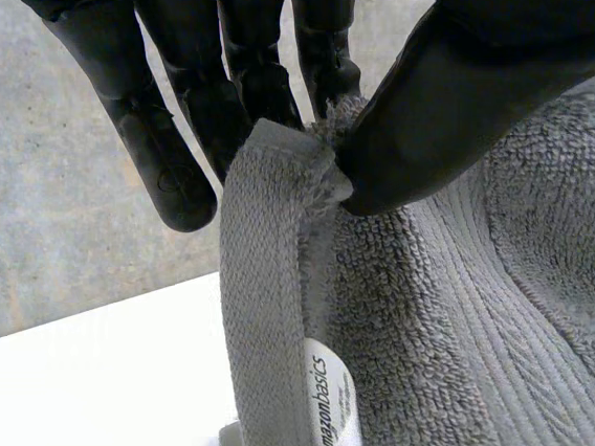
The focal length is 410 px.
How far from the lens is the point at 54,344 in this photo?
1.433 ft

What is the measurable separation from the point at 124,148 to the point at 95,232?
0.355ft

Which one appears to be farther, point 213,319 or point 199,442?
point 213,319

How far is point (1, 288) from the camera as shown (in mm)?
479

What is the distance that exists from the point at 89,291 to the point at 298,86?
1.226 ft

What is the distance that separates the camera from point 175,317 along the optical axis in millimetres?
446

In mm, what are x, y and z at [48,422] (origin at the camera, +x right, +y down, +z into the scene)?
(-186, 149, 310)

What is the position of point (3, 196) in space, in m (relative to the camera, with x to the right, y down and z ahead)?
(-0.328, -0.030, 0.465)

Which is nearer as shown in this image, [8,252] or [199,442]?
[199,442]

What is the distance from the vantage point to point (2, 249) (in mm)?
473

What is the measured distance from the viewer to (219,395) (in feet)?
1.02

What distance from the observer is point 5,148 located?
1.503 ft

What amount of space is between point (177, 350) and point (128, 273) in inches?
7.23

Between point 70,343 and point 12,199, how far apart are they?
0.18 meters

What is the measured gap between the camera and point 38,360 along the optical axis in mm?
410

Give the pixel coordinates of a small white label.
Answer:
[330,406]

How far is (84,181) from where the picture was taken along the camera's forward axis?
489 mm

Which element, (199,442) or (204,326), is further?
(204,326)
